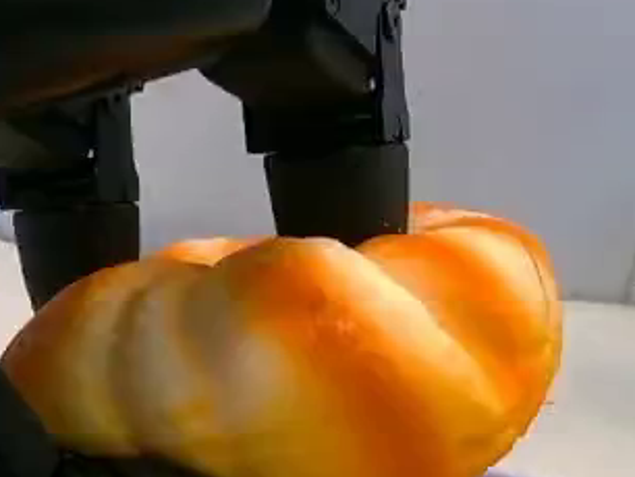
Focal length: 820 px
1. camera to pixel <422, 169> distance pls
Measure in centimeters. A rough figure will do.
around 48 cm
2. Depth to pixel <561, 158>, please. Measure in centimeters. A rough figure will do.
around 48 cm
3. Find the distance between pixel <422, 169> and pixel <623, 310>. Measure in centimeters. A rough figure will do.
around 16 cm
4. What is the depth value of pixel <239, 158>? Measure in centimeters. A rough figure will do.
around 47 cm
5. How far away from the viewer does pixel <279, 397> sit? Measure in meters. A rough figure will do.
around 0.11 m
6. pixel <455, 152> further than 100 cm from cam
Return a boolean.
false
